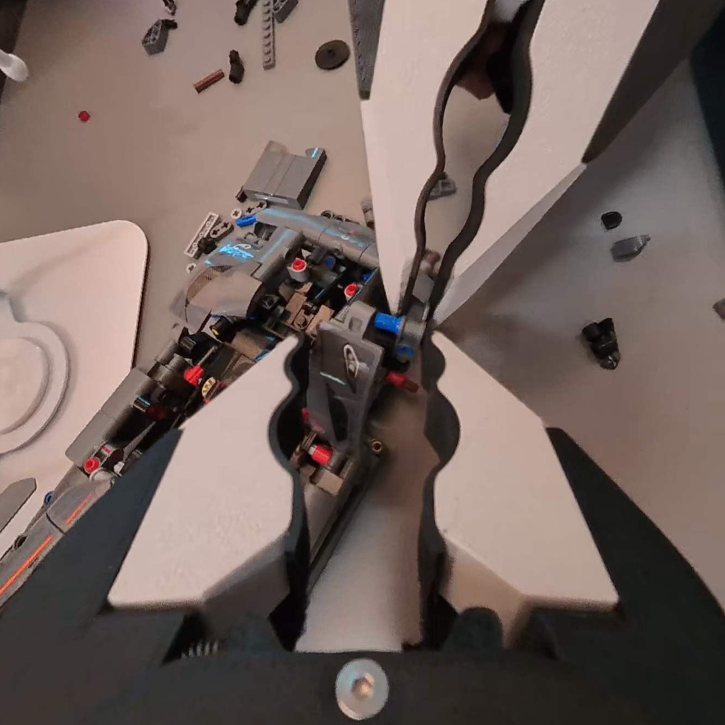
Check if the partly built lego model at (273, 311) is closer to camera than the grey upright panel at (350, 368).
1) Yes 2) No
2
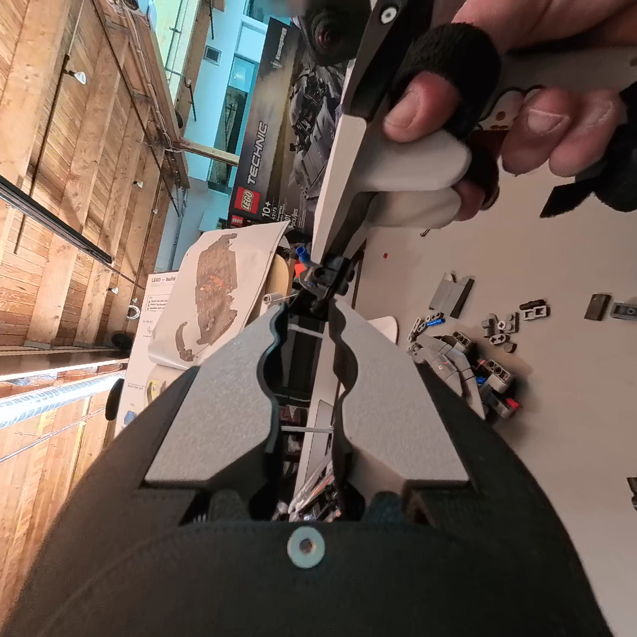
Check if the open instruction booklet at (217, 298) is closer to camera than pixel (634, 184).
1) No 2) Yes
1
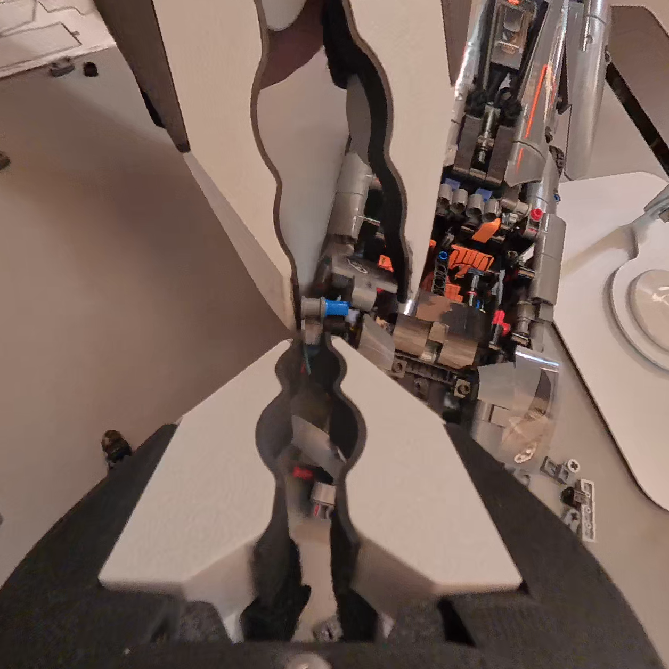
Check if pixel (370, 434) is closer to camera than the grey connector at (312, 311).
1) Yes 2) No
1
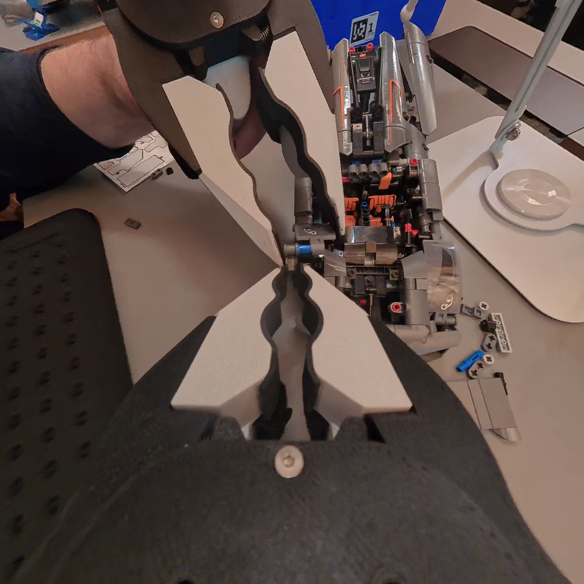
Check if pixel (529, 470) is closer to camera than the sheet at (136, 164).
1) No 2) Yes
2
